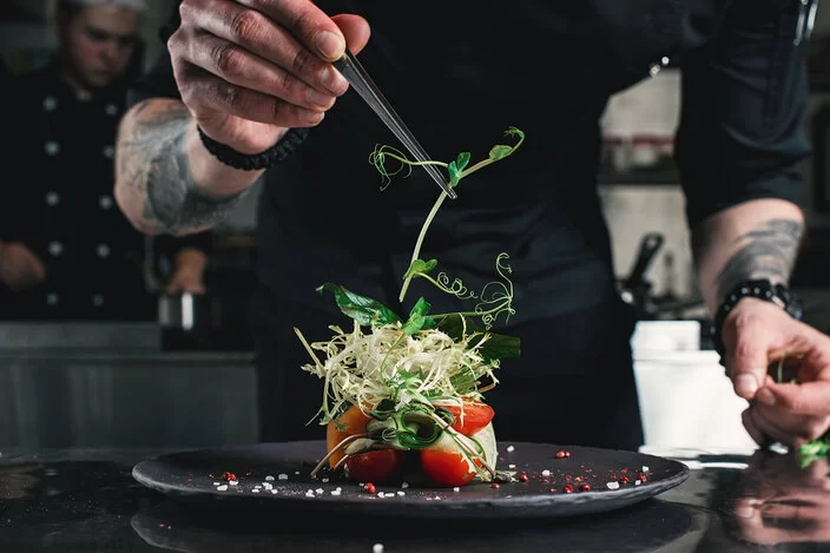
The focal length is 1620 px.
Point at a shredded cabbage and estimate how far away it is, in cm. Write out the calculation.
Location: (396, 367)
Endpoints: (304, 369), (498, 367)
Size in the image = sqrt((498 - 304)**2 + (369 - 367)**2) = 194 px
Physical size ~ 9.9 cm
Depth = focal length * physical size / size in the image = 1620 * 9.9 / 194 = 82.7 cm
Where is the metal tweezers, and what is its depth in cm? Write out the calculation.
Location: (387, 113)
Endpoints: (342, 57), (454, 198)
Size in the image = sqrt((454 - 342)**2 + (198 - 57)**2) = 180 px
Physical size ~ 8.8 cm
Depth = focal length * physical size / size in the image = 1620 * 8.8 / 180 = 79.2 cm
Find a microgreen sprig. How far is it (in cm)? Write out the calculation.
Location: (454, 179)
Endpoints: (397, 298), (512, 126)
Size in the image = sqrt((512 - 397)**2 + (298 - 126)**2) = 207 px
Physical size ~ 10.6 cm
Depth = focal length * physical size / size in the image = 1620 * 10.6 / 207 = 83.0 cm
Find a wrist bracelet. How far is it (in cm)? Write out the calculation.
Location: (255, 158)
Endpoints: (211, 153), (304, 139)
Size in the image = sqrt((304 - 211)**2 + (153 - 139)**2) = 94 px
Physical size ~ 5.7 cm
Depth = focal length * physical size / size in the image = 1620 * 5.7 / 94 = 98.2 cm
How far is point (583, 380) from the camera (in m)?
1.128
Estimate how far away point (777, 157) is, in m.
1.169
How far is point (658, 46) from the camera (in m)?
1.080
